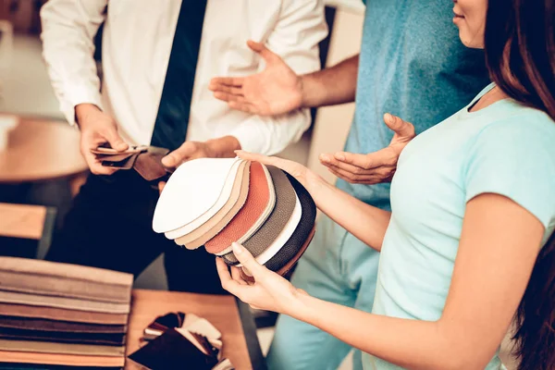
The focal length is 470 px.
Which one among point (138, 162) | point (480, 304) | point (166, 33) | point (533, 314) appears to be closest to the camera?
point (480, 304)

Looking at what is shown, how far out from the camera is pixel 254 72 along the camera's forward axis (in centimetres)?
133

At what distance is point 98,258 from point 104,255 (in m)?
0.02

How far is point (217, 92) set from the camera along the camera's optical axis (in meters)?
1.22

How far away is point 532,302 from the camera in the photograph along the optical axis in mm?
820

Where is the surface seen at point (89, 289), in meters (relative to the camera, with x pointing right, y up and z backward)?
(-0.45, -0.25, -1.14)

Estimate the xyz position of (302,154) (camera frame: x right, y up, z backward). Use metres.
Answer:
(0.10, 0.12, -1.81)

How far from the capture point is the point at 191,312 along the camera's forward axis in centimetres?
122

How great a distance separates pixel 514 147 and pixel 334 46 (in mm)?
1307

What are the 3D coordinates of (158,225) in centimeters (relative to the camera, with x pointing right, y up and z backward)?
(-22, -8, -88)

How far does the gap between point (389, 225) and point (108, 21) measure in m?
0.90

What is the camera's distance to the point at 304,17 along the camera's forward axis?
1.28 m

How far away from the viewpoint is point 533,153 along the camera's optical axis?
2.13 feet

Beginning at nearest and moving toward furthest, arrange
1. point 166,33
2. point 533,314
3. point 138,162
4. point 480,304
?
1. point 480,304
2. point 533,314
3. point 138,162
4. point 166,33

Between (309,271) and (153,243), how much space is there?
0.46 m

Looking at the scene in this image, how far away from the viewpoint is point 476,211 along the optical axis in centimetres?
65

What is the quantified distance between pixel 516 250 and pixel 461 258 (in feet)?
0.24

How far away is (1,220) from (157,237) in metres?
0.51

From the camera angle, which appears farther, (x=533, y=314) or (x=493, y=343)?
(x=533, y=314)

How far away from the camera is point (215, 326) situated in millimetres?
1189

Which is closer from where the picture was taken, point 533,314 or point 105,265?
point 533,314

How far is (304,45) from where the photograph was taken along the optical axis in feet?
4.33

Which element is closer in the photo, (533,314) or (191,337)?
(533,314)
